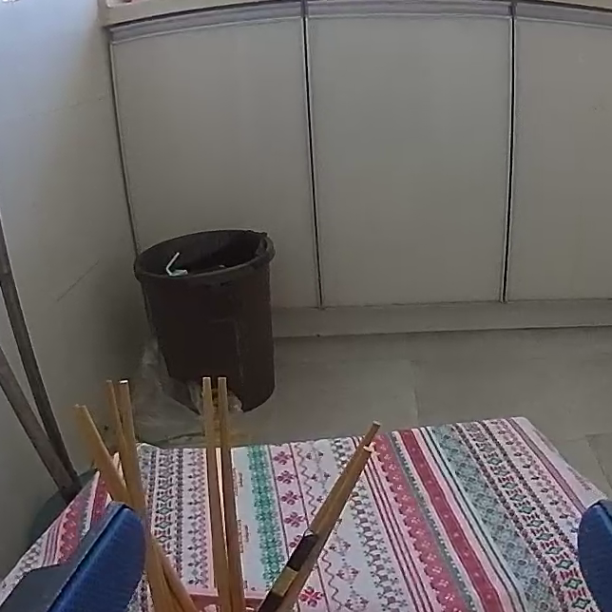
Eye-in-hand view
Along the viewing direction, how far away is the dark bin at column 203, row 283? 92.9 cm.
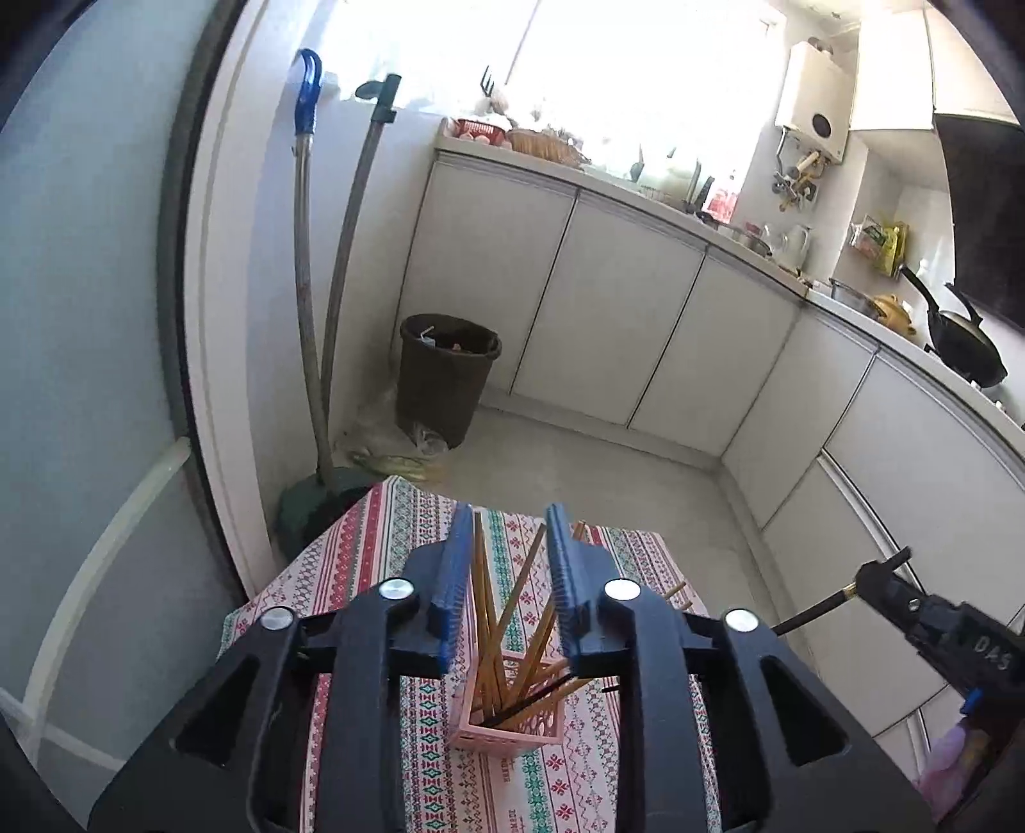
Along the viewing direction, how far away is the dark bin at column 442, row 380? 90.2 cm.
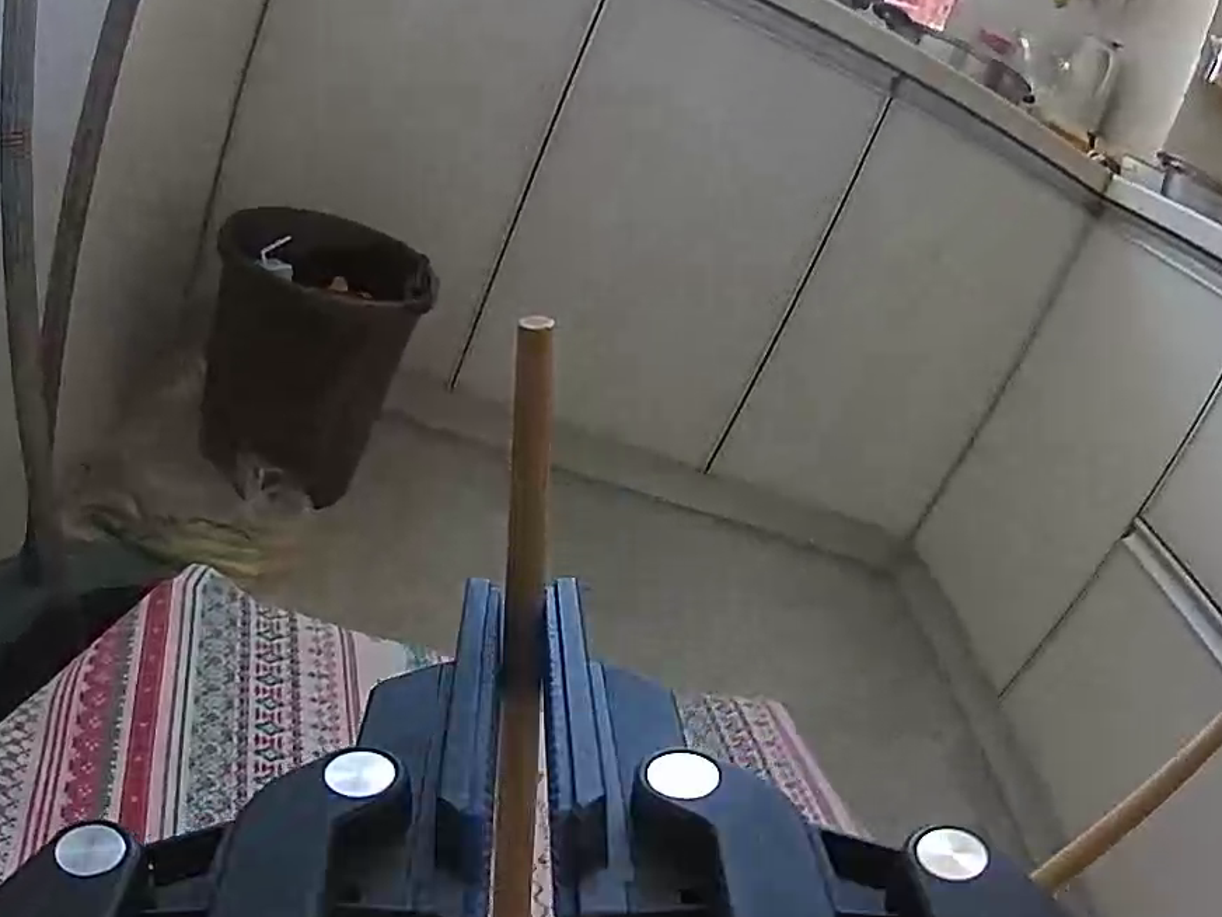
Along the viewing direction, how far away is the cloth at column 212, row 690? 43.5 cm.
